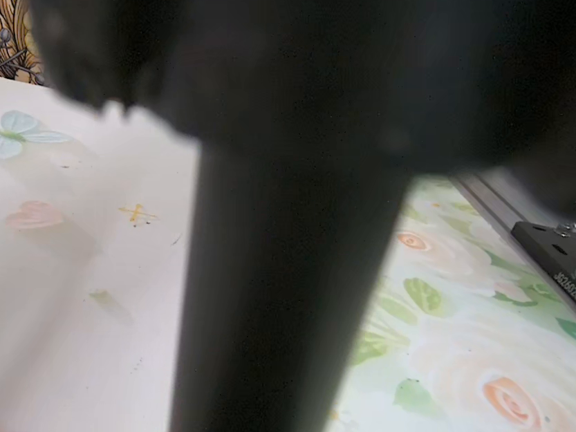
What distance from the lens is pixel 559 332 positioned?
315mm

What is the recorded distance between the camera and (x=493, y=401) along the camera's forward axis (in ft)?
0.779

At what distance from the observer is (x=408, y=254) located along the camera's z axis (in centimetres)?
35.9

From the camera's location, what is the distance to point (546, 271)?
39.2 cm

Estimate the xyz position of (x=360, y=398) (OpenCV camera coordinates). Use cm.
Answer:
(3.0, 7.5, 21.1)

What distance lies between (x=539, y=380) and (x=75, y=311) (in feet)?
0.762

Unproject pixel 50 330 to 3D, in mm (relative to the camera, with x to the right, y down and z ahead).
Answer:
(-105, 47, 185)

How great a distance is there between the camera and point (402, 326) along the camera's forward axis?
0.272 m

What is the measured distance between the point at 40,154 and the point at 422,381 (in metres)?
0.307

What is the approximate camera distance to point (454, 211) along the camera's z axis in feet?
1.531

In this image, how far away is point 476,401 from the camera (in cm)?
23.4

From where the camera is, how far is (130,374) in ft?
0.586

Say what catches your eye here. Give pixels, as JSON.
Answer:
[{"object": "pole", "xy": [280, 334]}]
